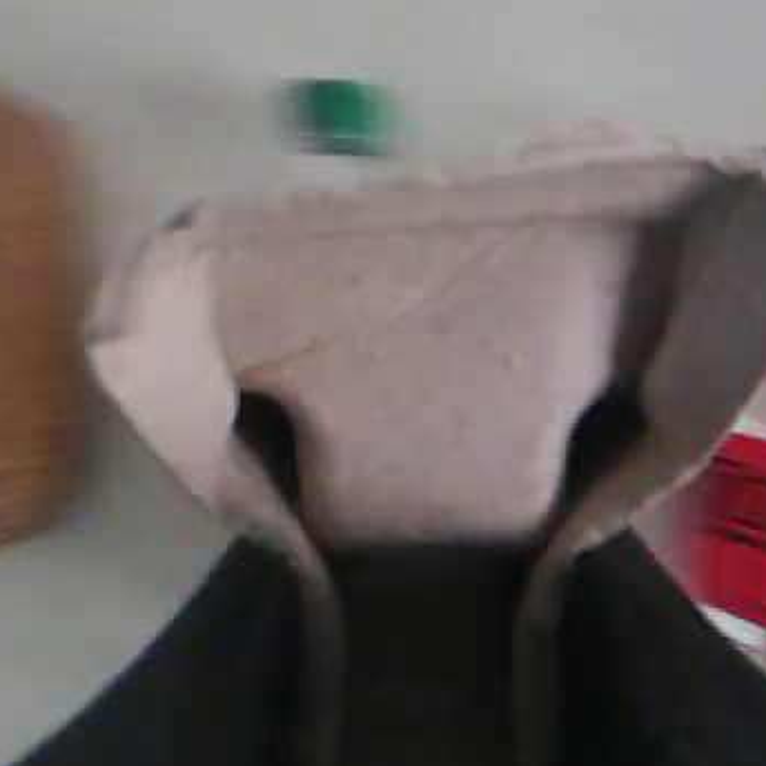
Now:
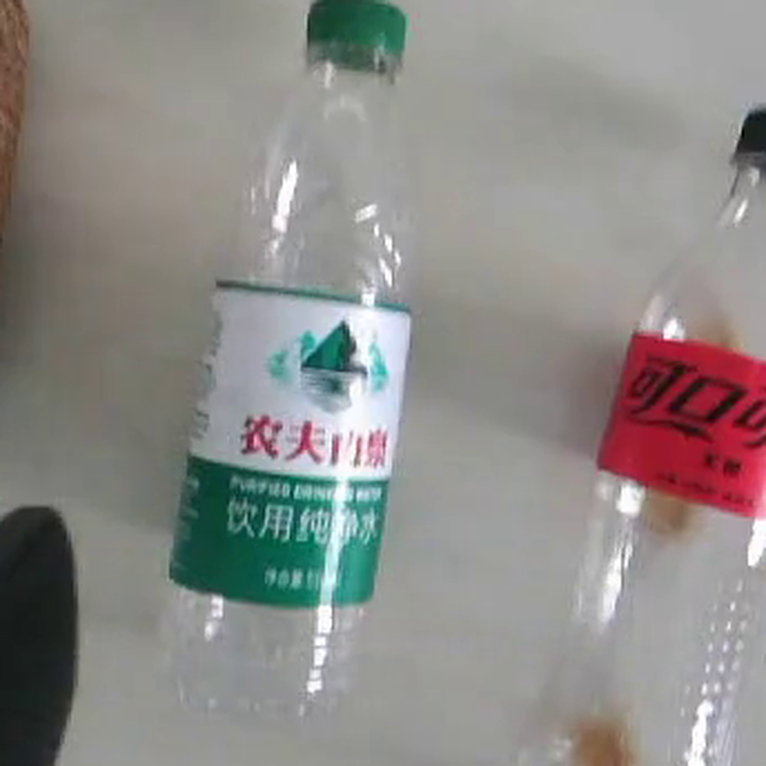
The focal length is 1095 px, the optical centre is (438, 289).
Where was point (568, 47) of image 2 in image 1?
[643, 139]
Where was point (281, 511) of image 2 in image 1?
hidden
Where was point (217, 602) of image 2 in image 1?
hidden
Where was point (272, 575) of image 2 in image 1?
hidden
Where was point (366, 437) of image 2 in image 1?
hidden
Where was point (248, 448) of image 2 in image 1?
hidden
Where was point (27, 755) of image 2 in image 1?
on the gripper
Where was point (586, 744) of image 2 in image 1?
out of view
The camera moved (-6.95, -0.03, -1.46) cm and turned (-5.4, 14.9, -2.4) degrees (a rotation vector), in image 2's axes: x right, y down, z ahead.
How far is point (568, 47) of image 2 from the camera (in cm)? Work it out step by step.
In image 1: (643, 139)
Lens distortion: small
Without the rotation = (643, 139) rotated by (5.4, -14.9, 2.4) degrees = (365, 38)
Parallax in x = 365 - 568 = -203 px
Pixels from centre = 365 - 438 = -73 px
Depth = (focal length * move right - pixels from centre * move ahead) / parallax = (1095 * (-6.95) - (-73) * (-1.46)) / (-203) = (-7610.25 - 106.58) / (-203) = -7716.83 / (-203) = 38.0 cm
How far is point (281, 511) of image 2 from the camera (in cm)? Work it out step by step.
In image 1: hidden, so can't triangulate
Depth ~ 30.4 cm
